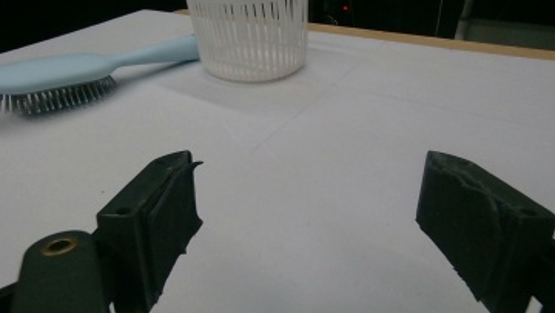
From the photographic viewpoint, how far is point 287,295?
15.9 centimetres

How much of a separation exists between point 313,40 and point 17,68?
336 mm

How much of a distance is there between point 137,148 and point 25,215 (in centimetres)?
8.8

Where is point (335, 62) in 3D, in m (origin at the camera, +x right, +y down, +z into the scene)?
(0.067, -0.109, 0.390)

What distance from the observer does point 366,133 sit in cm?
26.7

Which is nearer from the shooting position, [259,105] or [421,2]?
[259,105]

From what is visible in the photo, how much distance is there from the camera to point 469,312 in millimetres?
146

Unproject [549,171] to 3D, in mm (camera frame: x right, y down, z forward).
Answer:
(178, 10, 216)

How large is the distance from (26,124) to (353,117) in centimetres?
30.8

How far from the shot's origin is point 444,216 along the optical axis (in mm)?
88

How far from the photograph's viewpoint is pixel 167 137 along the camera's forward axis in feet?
0.927

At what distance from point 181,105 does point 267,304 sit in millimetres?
230

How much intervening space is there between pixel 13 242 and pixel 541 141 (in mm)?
362

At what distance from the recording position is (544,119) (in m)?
0.267

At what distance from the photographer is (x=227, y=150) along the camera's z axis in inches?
10.26

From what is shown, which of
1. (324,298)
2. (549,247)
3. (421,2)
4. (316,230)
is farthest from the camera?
(421,2)

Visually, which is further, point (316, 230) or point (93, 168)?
point (93, 168)

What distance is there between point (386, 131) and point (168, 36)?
1.318ft

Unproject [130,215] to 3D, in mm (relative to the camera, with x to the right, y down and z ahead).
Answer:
(-29, 12, 66)

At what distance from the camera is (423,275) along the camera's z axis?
16.2cm

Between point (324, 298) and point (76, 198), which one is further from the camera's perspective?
point (76, 198)

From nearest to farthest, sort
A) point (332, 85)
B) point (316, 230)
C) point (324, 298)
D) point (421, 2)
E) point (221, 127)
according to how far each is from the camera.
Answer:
point (324, 298) → point (316, 230) → point (221, 127) → point (332, 85) → point (421, 2)

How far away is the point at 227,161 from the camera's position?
24.9cm
